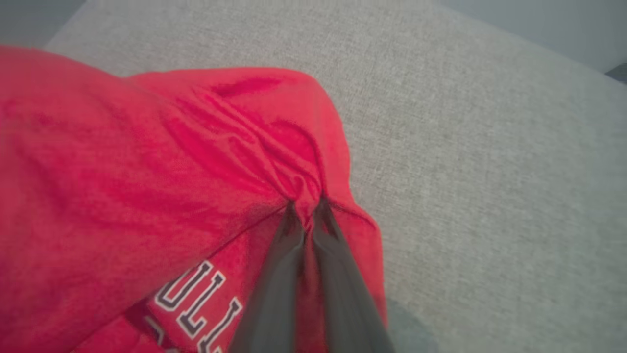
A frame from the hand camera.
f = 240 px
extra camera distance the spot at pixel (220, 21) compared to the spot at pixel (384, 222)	1.0 inches.
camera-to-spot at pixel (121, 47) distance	5.0 inches.
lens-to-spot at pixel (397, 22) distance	5.4 inches.
